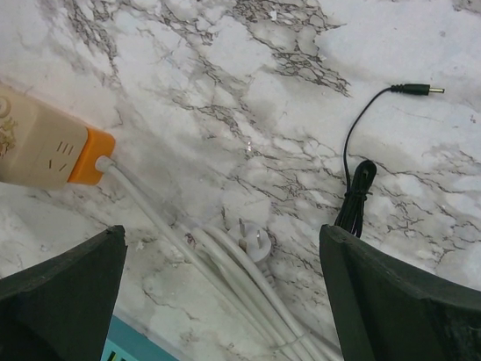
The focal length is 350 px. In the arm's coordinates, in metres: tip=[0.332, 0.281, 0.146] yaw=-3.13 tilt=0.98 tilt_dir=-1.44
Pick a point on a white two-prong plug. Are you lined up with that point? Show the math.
White two-prong plug: pixel (254, 240)
Where the gripper would land if it went straight down: (258, 229)
Gap right in the image ≈ -0.003 m
Gap up in the image ≈ -0.008 m
Image right, in the arm's axes = (cos(yaw), sin(yaw)) = (cos(-3.13), sin(-3.13)) = (-1.000, -0.012)
Image up, in the arm's axes = (-sin(yaw), cos(yaw)) = (0.012, -1.000)
Move = gap right × image right + gap up × image up = -0.003 × (-1.000, -0.012) + (-0.008) × (0.012, -1.000) = (0.003, 0.008) m
New position = tip + move = (0.332, 0.281) + (0.003, 0.008) = (0.335, 0.289) m
Length of the move = √(0.003² + 0.008²) = 0.009 m
Lined up (within 0.02 m)? 0.009 < 0.02, so yes
